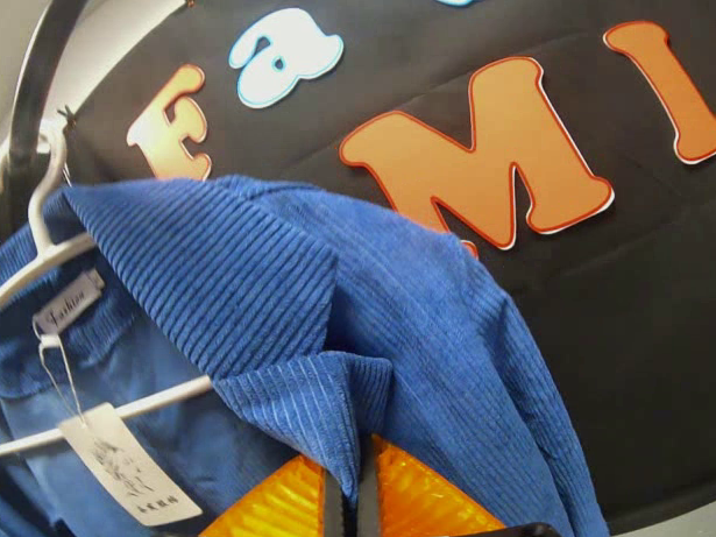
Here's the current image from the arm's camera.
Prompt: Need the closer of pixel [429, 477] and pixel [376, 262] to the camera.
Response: Pixel [429, 477].

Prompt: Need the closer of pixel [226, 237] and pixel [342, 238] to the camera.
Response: Pixel [226, 237].

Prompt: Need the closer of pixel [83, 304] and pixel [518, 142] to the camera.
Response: Pixel [83, 304].

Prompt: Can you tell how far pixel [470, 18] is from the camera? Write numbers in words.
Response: Nineteen inches.

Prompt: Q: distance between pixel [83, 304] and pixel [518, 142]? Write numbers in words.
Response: Twenty-three inches.

